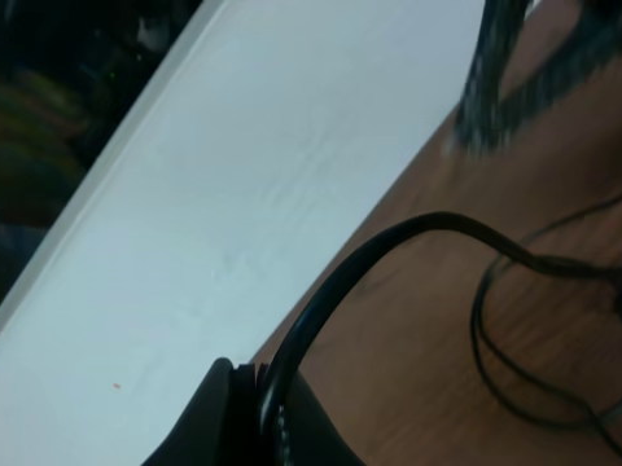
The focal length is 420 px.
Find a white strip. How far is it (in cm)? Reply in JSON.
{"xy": [299, 96], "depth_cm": 58.2}
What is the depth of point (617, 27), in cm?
14.1
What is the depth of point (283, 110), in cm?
58.4
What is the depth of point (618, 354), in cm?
32.6
